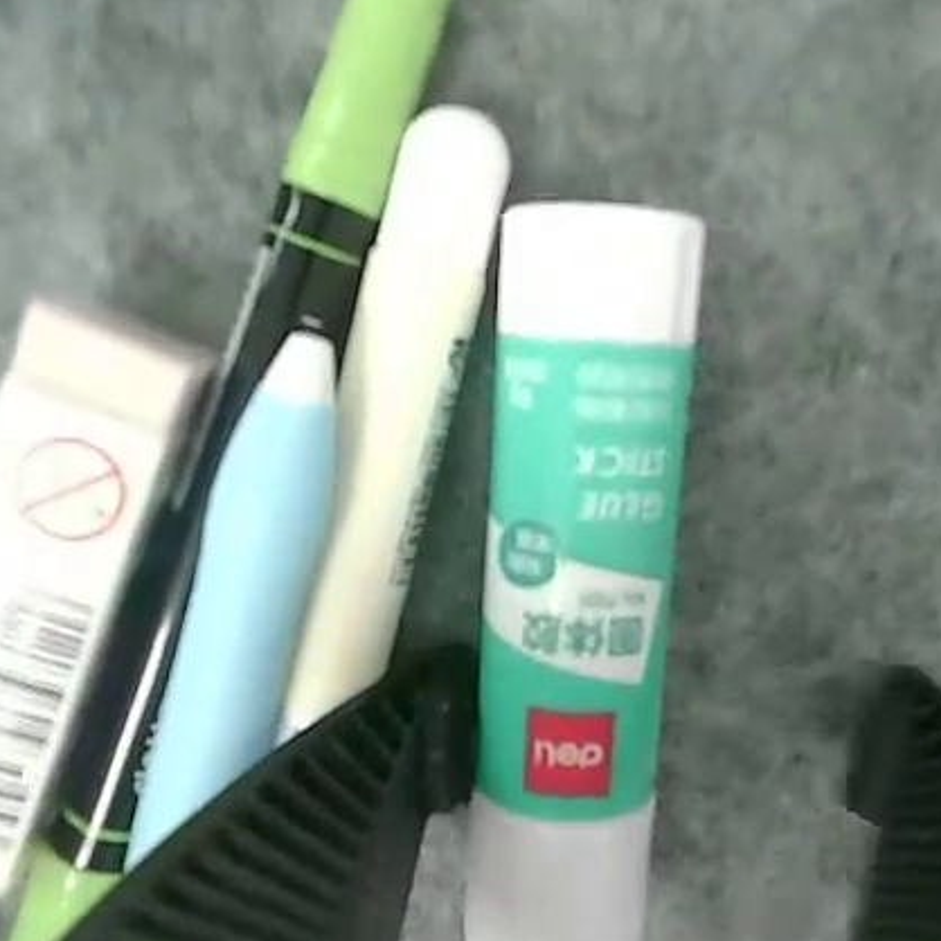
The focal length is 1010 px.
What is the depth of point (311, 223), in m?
0.106
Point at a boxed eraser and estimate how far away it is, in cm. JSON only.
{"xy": [5, 588], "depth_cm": 10.3}
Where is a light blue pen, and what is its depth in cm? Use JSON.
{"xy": [239, 588], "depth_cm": 10.4}
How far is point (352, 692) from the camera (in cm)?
11.3
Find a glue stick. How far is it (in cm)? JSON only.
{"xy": [579, 658], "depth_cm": 10.8}
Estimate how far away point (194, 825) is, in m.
0.094
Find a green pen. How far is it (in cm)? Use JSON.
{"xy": [309, 230], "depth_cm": 10.6}
